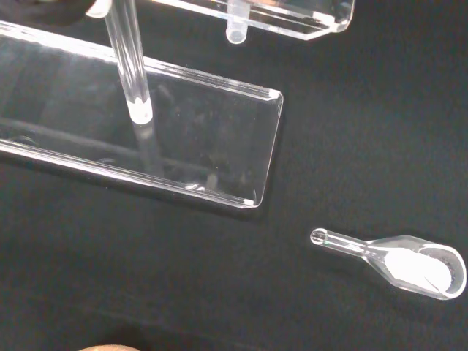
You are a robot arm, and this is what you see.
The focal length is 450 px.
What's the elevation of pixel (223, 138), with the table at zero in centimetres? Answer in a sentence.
Its height is 0cm.
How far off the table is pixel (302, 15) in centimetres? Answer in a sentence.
Its height is 18cm.
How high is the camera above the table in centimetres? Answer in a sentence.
It's 30cm up.
